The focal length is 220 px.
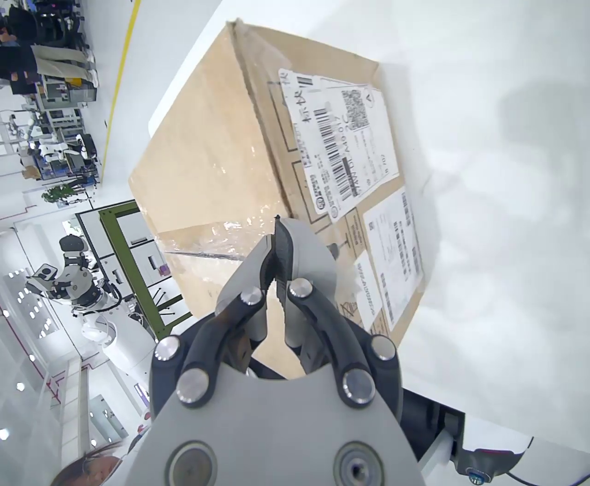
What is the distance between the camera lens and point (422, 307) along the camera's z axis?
252 mm

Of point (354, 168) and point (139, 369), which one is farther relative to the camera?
point (139, 369)

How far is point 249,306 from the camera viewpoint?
0.256 feet

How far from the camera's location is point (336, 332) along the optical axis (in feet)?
0.23

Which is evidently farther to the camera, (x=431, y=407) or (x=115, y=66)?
(x=115, y=66)

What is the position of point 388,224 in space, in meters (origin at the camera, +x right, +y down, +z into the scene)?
(0.087, -0.009, 0.182)

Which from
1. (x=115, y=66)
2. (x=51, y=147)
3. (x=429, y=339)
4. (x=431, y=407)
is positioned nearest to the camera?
(x=429, y=339)

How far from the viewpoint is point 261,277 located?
0.10 m

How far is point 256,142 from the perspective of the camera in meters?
0.11

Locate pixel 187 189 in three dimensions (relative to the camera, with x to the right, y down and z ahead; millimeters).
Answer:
(-79, -37, 179)

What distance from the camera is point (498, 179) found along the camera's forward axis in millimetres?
161

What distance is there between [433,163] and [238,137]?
0.18 meters

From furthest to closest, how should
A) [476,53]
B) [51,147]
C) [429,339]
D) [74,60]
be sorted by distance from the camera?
[51,147] > [74,60] > [429,339] > [476,53]

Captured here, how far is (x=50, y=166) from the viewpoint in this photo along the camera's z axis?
392.4 cm

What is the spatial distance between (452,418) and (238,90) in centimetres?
89.2

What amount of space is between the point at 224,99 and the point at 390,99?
16.2cm

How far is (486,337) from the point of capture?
0.695 feet

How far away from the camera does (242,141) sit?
11.3 cm

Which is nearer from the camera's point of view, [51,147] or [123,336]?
[123,336]

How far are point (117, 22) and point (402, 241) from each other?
3256 millimetres

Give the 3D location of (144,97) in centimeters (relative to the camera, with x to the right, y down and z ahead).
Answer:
(-136.0, -135.0, 207.0)

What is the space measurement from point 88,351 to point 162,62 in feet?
20.11

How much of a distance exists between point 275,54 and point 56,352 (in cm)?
725.9
